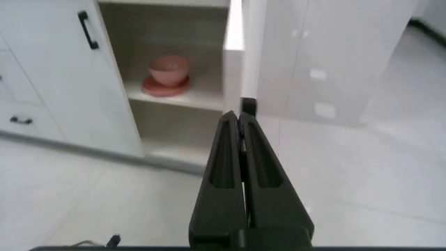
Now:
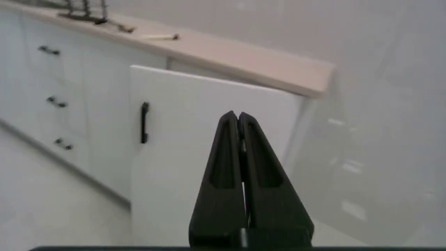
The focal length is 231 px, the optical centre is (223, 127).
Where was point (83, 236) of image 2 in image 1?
[82, 192]
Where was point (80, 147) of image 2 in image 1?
[40, 117]
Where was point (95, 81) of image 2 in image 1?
[18, 37]
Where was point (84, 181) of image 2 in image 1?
[62, 149]
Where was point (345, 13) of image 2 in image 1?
out of view
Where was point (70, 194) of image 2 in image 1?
[52, 164]
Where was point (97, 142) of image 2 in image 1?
[55, 105]
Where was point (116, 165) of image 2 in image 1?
[85, 121]
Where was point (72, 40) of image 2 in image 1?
out of view
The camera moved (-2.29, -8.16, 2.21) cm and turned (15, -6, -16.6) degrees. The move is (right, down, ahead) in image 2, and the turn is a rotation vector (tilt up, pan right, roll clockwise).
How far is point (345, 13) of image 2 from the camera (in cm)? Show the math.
Same point in image 1: out of view, so can't triangulate
Depth ~ 92.9 cm
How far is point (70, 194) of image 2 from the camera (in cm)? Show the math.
Same point in image 1: (52, 164)
Lens distortion: small
With the camera's turn undone = (52, 164) rotated by (-15, 6, 16.6) degrees = (68, 176)
Parallax in y = 176 - 194 = -18 px
Pixels from centre = 176 - 127 = 49 px
Depth = (focal length * move down - pixels from centre * move ahead) / parallax = (231 * (-8.16) - 49 * 2.21) / (-18) = (-1884.96 - 108.29) / (-18) = -1993.25 / (-18) = 110.7 cm
